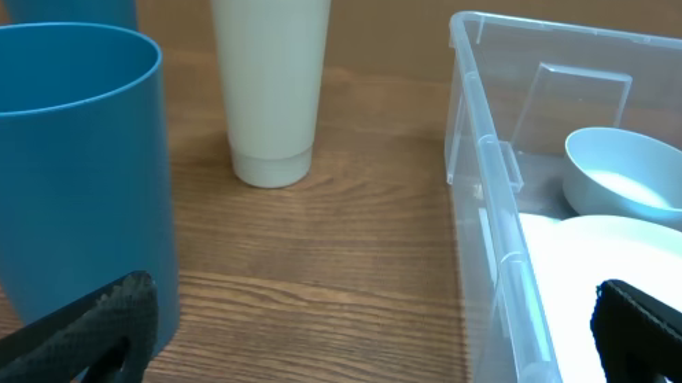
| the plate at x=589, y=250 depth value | 0.32 metres |
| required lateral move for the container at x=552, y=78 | right |
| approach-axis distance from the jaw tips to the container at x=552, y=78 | 0.34 metres |
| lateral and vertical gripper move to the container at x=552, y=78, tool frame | right 0.17 metres / down 0.07 metres |
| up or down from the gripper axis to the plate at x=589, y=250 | down |
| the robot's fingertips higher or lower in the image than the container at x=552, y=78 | lower |
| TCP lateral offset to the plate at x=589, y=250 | right 0.15 metres |
